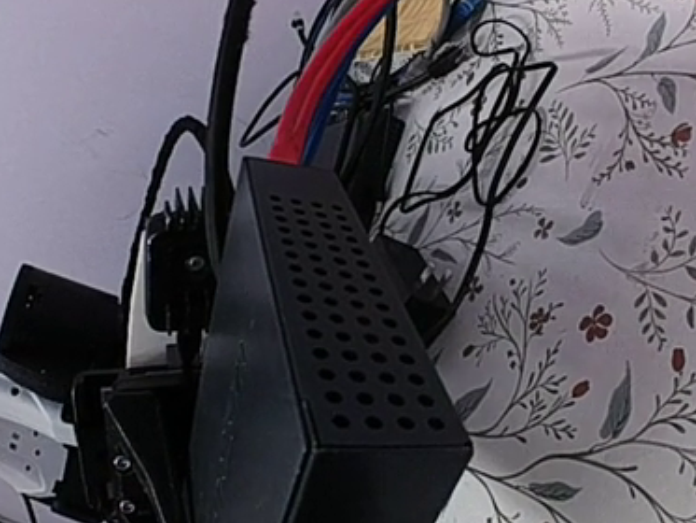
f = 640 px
The depth of point (189, 268) is 22.7 cm.
Measured from the camera, point (340, 241) is 13.5 cm away.
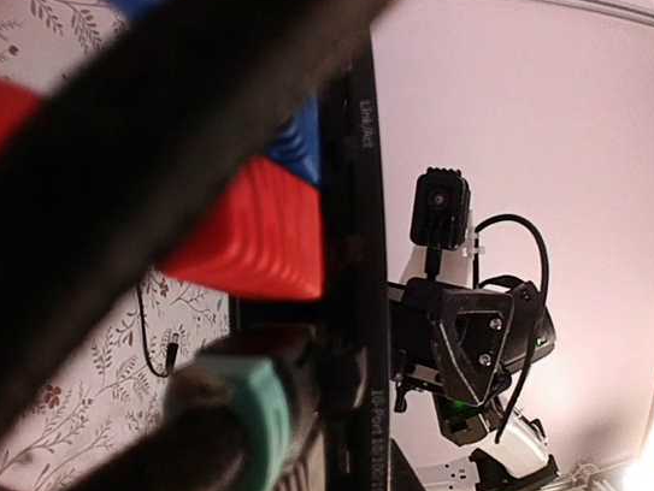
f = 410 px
The depth of point (649, 237) is 68.9 cm.
Measured from the camera, point (11, 0) is 13.7 cm away.
